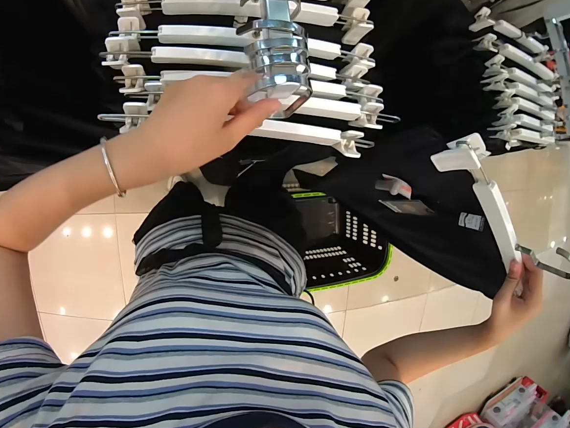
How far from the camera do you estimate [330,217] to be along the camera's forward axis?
155.5 cm

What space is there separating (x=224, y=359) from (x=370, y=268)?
43.50 inches

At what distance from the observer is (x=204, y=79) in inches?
7.82

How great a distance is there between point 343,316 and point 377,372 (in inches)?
53.37

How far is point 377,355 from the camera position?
1.414ft

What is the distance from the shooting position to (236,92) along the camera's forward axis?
0.21 m

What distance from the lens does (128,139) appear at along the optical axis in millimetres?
203

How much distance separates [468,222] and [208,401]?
0.35m

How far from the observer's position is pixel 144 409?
152 mm

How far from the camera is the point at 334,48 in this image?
298 mm

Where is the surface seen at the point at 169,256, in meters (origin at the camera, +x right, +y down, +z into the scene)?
(-0.173, 0.066, 0.432)

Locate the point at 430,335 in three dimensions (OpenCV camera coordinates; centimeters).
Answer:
(24.4, 19.5, 41.8)

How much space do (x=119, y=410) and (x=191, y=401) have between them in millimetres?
50

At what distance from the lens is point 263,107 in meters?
0.24

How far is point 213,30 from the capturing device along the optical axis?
25.2cm

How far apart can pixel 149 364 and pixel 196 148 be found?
16.5 centimetres

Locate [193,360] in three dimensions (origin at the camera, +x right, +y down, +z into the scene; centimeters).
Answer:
(-6.1, 10.9, 19.5)
